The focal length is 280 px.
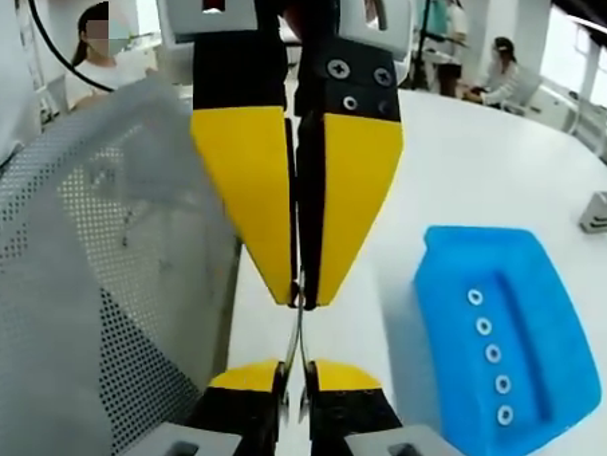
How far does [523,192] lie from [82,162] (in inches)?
20.48

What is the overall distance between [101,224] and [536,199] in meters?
0.524

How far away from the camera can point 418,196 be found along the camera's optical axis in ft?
1.012

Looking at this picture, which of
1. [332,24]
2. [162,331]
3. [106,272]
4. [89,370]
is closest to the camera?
[332,24]

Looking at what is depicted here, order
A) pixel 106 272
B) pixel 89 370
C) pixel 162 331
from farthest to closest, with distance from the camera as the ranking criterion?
pixel 162 331, pixel 106 272, pixel 89 370

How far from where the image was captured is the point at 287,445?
12.9 cm

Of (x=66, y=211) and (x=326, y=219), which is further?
(x=66, y=211)

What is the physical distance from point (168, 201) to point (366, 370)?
0.185 metres

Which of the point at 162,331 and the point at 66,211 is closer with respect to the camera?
the point at 66,211

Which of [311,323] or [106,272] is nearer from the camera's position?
[106,272]

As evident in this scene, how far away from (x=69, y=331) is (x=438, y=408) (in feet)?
0.764

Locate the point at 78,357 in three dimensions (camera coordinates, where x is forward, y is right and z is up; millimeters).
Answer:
(110, -127, -75)

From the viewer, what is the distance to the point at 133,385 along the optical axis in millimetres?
134

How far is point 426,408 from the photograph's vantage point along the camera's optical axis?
0.145m

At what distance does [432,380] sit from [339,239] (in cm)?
16.1

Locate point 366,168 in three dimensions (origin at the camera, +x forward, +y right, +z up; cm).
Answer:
(6.1, 1.4, 1.3)

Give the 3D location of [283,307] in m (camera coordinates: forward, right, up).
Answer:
(0.201, -0.014, -0.058)

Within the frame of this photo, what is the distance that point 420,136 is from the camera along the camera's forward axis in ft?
1.425

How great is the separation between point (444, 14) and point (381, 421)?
6.697 feet

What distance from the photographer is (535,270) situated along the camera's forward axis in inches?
7.11

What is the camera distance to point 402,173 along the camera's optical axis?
34.2 cm

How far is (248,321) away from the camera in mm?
191

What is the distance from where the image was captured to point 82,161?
0.138 meters
